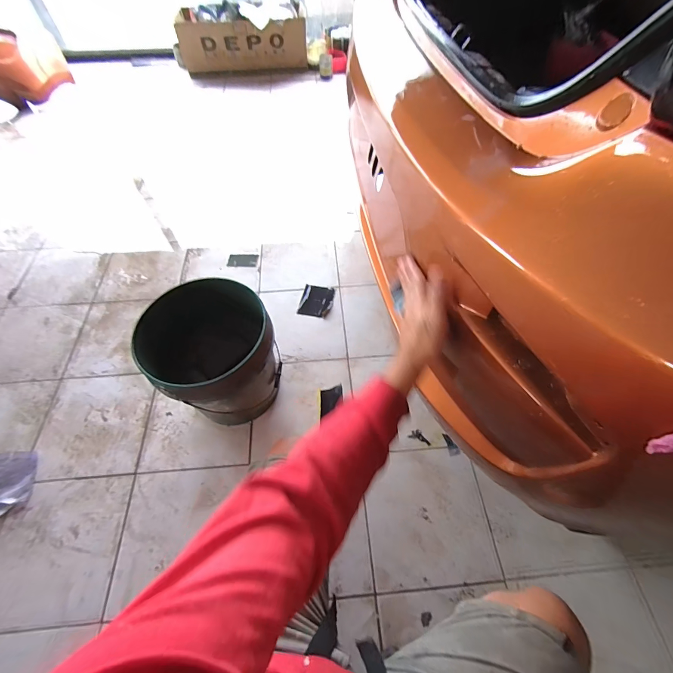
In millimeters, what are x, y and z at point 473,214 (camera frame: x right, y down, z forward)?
(158, -142, 366)

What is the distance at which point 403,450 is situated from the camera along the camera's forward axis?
86.7 cm

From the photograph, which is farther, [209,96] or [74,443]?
[209,96]

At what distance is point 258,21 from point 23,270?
6.362 ft

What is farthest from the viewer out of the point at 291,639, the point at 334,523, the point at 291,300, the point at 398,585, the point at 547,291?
the point at 291,300

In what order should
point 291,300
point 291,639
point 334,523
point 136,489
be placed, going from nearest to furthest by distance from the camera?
point 334,523 < point 291,639 < point 136,489 < point 291,300

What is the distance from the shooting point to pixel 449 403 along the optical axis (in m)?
0.531

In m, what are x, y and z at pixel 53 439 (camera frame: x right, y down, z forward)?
(-0.808, 0.293, 0.900)

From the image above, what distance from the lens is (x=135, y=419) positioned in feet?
3.016

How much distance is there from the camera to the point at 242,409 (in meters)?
0.825

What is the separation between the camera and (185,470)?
85.5cm

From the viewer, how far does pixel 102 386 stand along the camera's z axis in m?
0.979

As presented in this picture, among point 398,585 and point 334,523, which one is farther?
point 398,585

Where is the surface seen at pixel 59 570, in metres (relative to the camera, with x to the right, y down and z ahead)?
(-0.652, 0.549, 0.741)

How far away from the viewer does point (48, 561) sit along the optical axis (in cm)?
74.7

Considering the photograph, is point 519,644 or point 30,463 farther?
point 30,463

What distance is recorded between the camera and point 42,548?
762mm

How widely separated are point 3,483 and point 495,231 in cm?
127.7

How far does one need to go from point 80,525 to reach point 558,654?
1.006 metres

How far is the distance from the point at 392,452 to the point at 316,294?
1.980 feet

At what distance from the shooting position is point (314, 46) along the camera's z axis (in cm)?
213.7

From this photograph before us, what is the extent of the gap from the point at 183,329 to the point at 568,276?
0.767 meters

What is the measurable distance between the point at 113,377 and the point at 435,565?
3.452 feet
